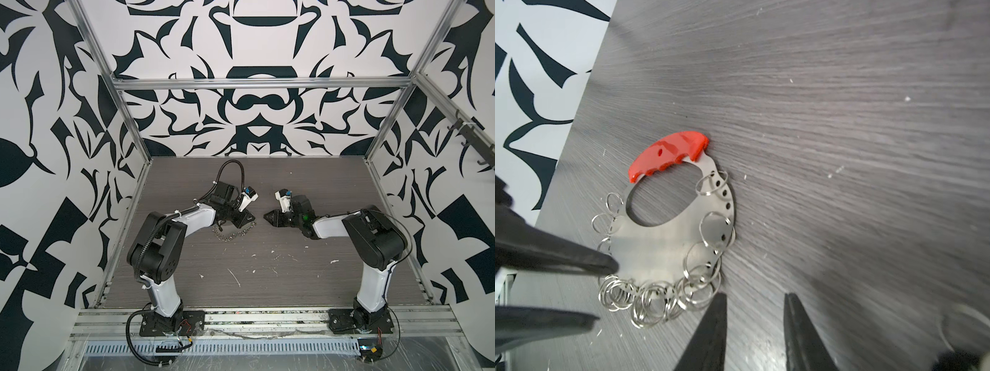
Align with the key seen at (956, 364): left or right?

Right.

